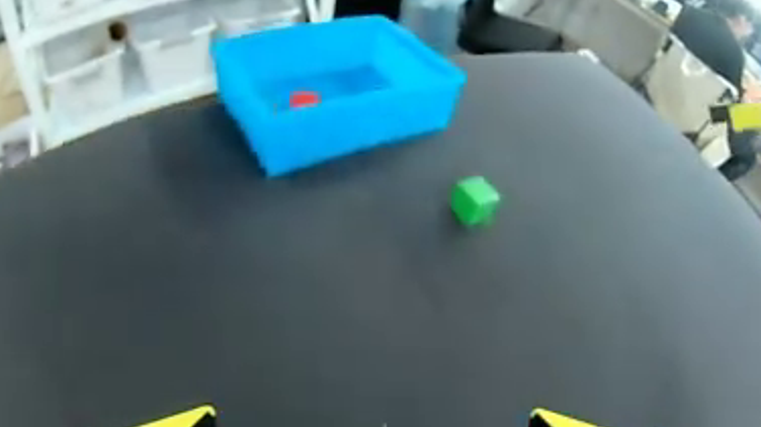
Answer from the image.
the green cube est. width	48 mm
camera-to-green cube distance	372 mm
the box distance from viewpoint	369 mm
